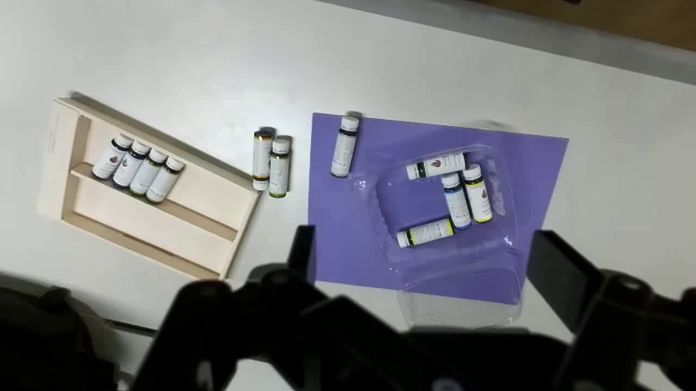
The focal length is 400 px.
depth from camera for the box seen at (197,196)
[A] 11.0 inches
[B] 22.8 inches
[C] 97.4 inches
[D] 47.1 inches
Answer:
[B]
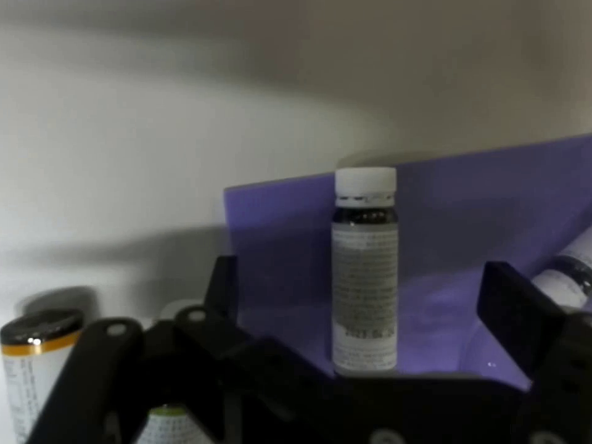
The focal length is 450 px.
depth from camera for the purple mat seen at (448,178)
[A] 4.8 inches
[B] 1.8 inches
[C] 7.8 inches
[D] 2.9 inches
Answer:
[C]
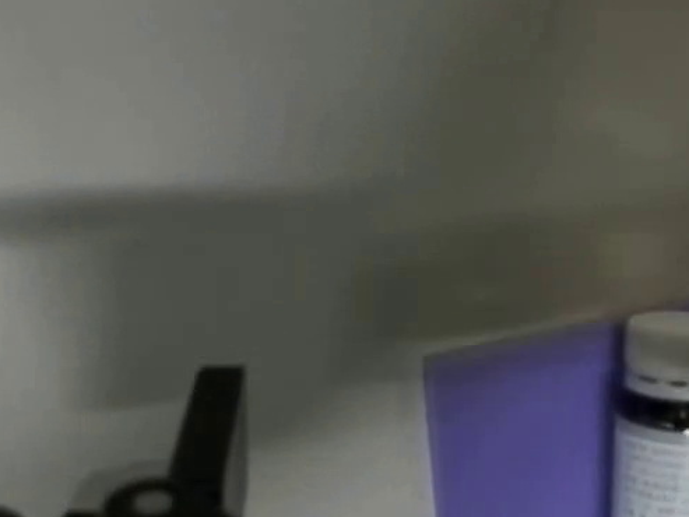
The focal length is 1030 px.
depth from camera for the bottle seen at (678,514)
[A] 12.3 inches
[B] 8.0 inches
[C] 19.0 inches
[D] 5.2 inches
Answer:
[B]
